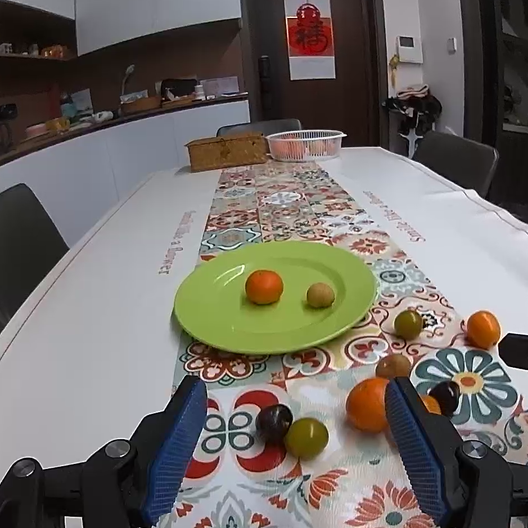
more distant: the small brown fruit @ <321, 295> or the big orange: small brown fruit
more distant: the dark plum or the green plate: green plate
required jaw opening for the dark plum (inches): 0.9
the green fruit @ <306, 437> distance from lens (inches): 8.4
